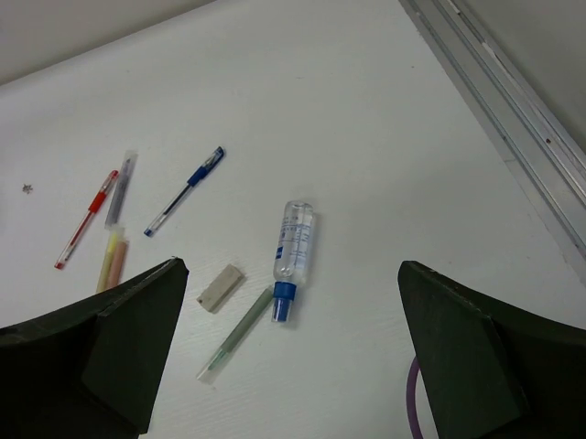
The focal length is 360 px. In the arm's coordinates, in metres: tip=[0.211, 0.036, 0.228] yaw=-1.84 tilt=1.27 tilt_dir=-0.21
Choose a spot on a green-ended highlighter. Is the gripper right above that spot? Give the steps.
Green-ended highlighter: at (212, 368)
Spot straight below the gripper: (339, 329)
Offset right in the image ≈ -0.131 m
Offset up in the image ≈ -0.036 m
Image right, in the arm's axes = (cos(yaw), sin(yaw)) = (cos(-1.84), sin(-1.84)) = (-0.266, -0.964)
Image up, in the arm's axes = (-sin(yaw), cos(yaw)) = (0.964, -0.266)
Move = offset right × image right + offset up × image up = -0.131 × (-0.266, -0.964) + (-0.036) × (0.964, -0.266) = (0.000, 0.136) m
Target = tip + move = (0.211, 0.036) + (0.000, 0.136) = (0.211, 0.172) m
Distance to move = √(0.000² + 0.136²) = 0.136 m
Lined up (within 0.02 m)? 0.136 ≥ 0.02, so no
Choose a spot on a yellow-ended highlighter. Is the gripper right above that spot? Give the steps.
Yellow-ended highlighter: at (116, 233)
Spot straight below the gripper: (339, 329)
Offset right in the image ≈ -0.278 m
Offset up in the image ≈ 0.125 m
Image right, in the arm's axes = (cos(yaw), sin(yaw)) = (cos(-1.84), sin(-1.84)) = (-0.266, -0.964)
Image up, in the arm's axes = (-sin(yaw), cos(yaw)) = (0.964, -0.266)
Move = offset right × image right + offset up × image up = -0.278 × (-0.266, -0.964) + 0.125 × (0.964, -0.266) = (0.194, 0.235) m
Target = tip + move = (0.211, 0.036) + (0.194, 0.235) = (0.405, 0.271) m
Distance to move = √(0.194² + 0.235²) = 0.305 m
Lined up (within 0.02 m)? 0.305 ≥ 0.02, so no
